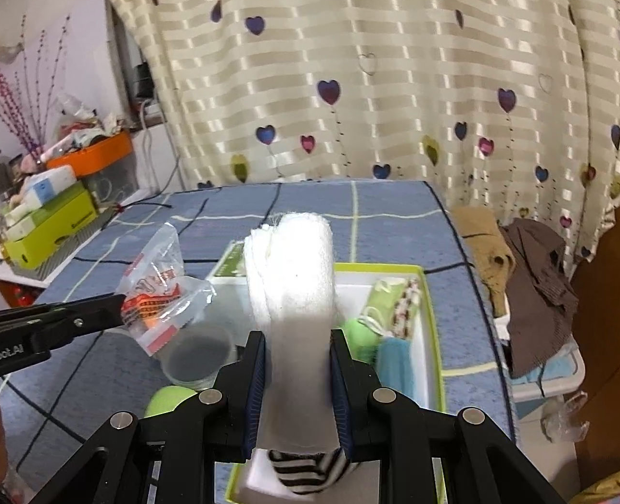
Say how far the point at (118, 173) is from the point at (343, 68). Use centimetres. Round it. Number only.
73
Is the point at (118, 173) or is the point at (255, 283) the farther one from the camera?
point at (118, 173)
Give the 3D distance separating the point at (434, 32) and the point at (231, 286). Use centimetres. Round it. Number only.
64
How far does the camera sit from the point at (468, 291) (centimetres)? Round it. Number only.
33
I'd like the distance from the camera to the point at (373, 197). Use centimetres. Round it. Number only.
58
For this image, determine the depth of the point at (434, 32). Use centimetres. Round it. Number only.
46
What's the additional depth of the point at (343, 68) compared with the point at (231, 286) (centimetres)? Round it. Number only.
29
